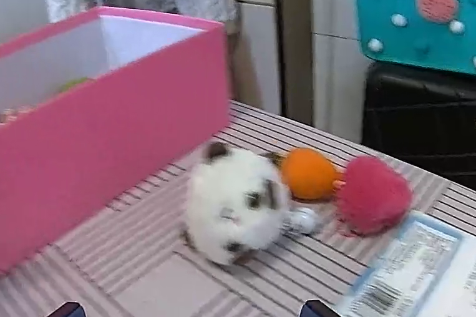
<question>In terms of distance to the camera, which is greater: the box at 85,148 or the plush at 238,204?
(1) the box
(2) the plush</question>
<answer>1</answer>
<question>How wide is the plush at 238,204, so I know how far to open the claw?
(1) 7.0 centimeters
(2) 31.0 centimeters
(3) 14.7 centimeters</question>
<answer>1</answer>
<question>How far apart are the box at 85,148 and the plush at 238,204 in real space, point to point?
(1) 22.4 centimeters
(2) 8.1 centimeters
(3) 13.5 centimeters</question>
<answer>3</answer>
